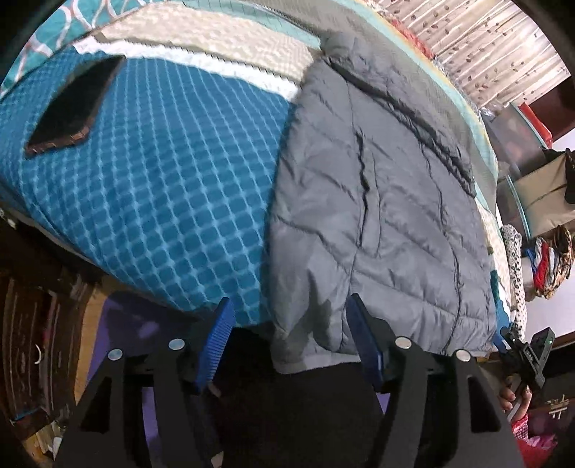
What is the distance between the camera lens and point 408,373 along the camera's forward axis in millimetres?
55

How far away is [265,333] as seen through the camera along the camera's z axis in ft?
0.445

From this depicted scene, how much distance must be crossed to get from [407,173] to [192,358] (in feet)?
0.886

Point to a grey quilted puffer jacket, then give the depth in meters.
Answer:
(377, 202), 0.180 meters

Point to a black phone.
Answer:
(76, 108)

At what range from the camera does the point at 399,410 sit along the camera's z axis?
0.042 meters

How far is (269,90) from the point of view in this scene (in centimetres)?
19.1

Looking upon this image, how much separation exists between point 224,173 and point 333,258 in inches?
3.57

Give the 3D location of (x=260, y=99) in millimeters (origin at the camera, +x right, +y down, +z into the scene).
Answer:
(-28, -139, 179)

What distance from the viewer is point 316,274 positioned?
0.133 metres

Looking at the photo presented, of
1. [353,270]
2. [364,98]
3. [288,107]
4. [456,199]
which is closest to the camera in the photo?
[353,270]

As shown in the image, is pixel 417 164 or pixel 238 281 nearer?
pixel 238 281

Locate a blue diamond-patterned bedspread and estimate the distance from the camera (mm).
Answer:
(162, 187), 117 mm

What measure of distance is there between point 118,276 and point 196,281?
55 mm

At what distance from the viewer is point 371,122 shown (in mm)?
230

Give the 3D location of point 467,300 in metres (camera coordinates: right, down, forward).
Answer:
(0.234, 0.072, 0.216)

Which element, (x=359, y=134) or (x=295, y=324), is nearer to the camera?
(x=295, y=324)

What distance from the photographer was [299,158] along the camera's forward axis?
162 mm

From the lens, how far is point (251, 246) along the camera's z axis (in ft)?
0.432

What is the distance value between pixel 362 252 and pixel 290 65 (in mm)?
278
